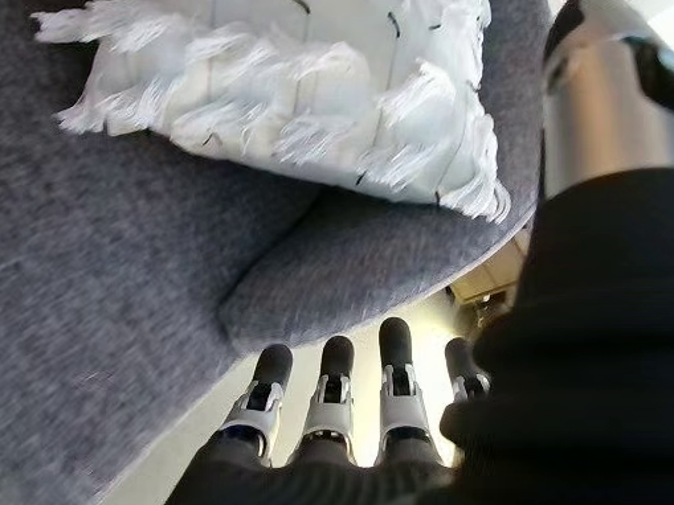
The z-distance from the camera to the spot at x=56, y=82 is 35 cm.
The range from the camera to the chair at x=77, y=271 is 32 cm.
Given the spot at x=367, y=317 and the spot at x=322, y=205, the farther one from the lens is the spot at x=322, y=205.
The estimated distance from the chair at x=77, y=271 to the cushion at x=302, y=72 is 24 cm.
